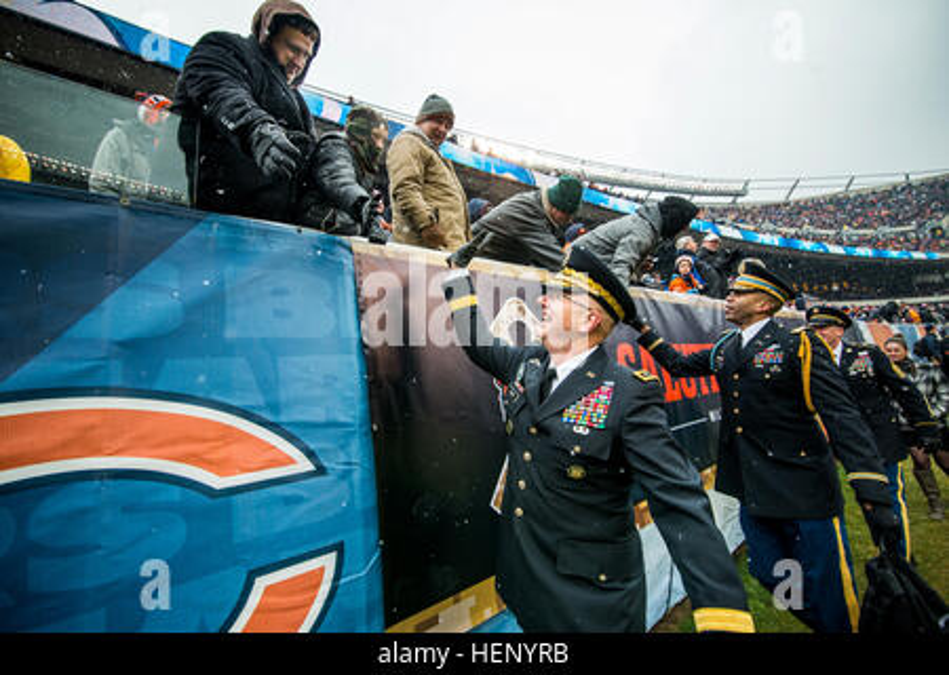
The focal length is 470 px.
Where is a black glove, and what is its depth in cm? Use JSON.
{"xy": [275, 150], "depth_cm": 152.6}
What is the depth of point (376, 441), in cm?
169.6
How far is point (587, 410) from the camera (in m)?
1.626
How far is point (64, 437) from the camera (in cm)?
122.9
